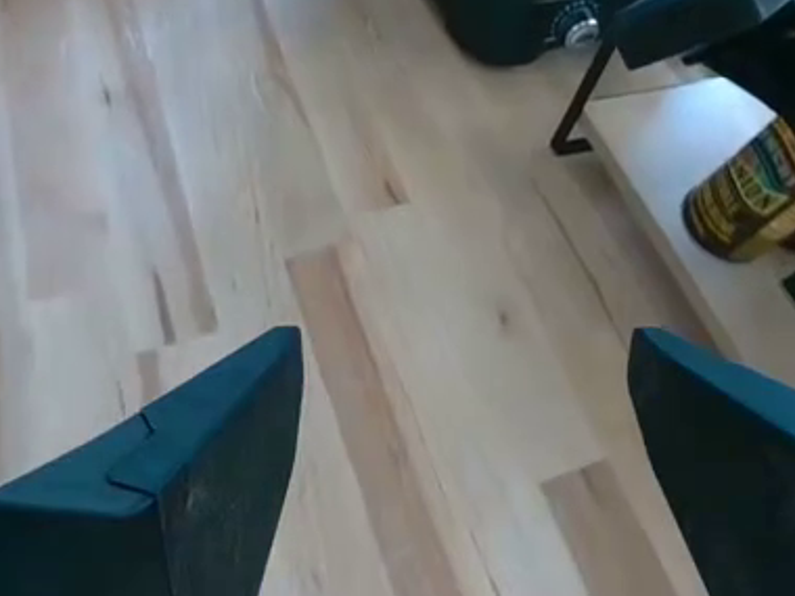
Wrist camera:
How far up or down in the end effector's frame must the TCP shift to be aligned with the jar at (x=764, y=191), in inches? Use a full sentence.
The up/down move of the end effector in its own frame that lines it up with the jar at (x=764, y=191) is 1.7 inches down.

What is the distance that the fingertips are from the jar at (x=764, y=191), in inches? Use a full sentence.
The jar at (x=764, y=191) is located 11.7 inches from the end effector's fingertips.

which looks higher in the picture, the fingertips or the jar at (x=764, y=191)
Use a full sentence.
In the picture, the jar at (x=764, y=191) appears higher than the fingertips.

